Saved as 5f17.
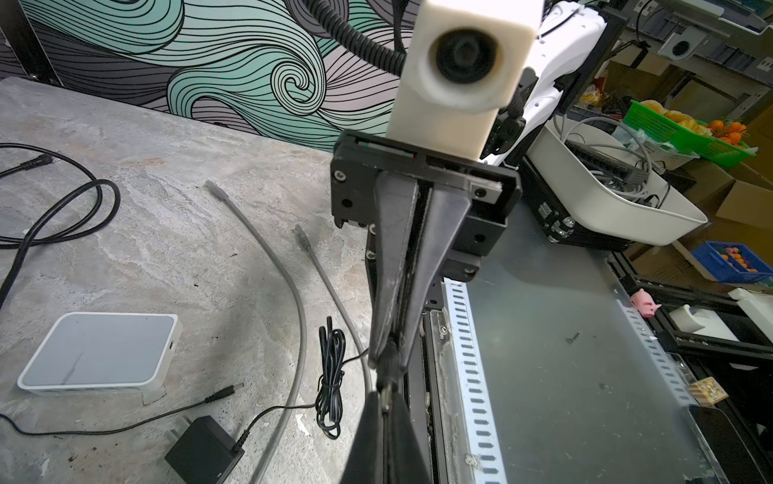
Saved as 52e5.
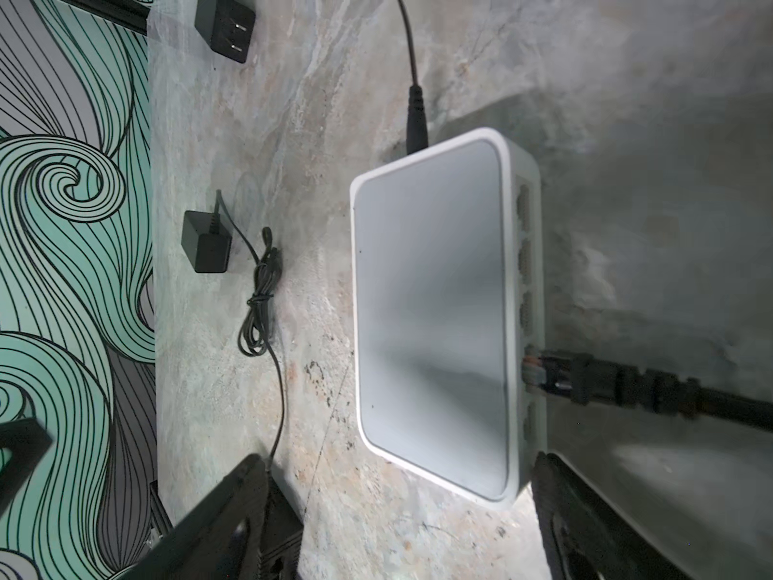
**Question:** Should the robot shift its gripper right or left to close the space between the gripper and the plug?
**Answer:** right

